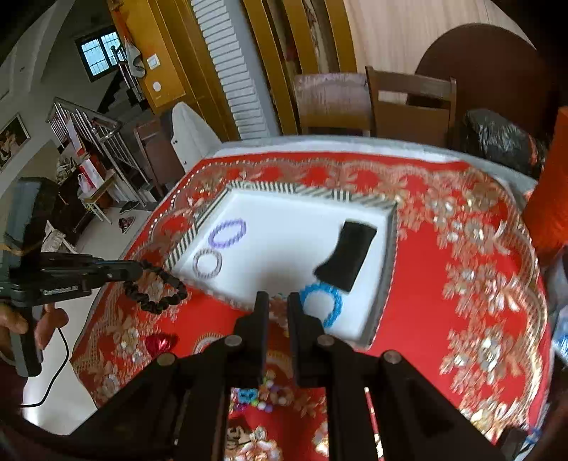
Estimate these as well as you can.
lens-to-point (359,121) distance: 80 centimetres
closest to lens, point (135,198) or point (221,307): point (221,307)
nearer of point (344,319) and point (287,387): point (287,387)
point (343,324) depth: 24 centimetres
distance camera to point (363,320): 24 centimetres
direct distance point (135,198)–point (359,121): 249 centimetres
